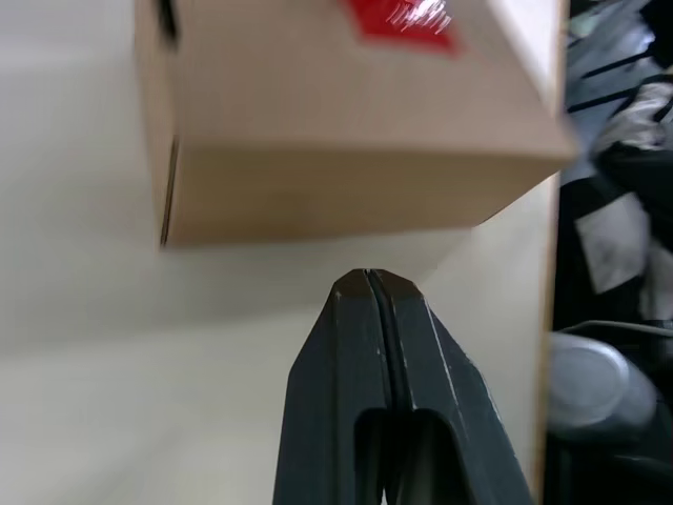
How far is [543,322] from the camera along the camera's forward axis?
0.605ft

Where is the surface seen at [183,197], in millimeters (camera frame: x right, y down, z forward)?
(-39, -15, 107)

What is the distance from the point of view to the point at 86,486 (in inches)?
3.94

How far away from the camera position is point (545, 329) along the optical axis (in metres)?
0.184

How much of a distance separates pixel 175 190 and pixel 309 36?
0.184 ft

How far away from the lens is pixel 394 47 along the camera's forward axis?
12.6 centimetres

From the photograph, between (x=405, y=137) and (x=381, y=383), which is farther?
(x=405, y=137)

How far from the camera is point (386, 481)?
62 mm

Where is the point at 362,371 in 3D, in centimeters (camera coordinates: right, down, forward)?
(0.4, 1.7, 6.0)

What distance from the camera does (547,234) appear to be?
0.209m

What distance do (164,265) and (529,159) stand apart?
0.124 m

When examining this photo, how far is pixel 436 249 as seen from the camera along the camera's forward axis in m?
0.176

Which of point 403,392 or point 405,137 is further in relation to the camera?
point 405,137

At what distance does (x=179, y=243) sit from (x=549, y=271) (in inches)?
6.62

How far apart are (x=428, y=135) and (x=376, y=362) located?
0.076m

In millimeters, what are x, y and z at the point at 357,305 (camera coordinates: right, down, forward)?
(4, 9, 72)

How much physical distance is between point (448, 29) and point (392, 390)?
0.429ft

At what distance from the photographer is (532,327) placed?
180 millimetres

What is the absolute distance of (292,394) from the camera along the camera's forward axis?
6.1 centimetres

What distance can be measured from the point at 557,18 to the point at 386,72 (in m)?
0.281
